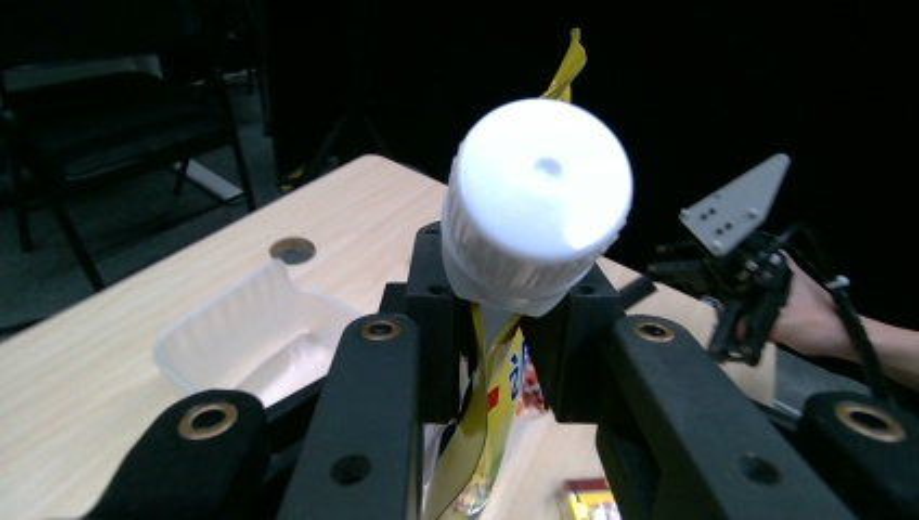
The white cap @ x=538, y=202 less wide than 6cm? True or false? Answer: true
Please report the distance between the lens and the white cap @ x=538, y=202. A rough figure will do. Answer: approx. 7cm
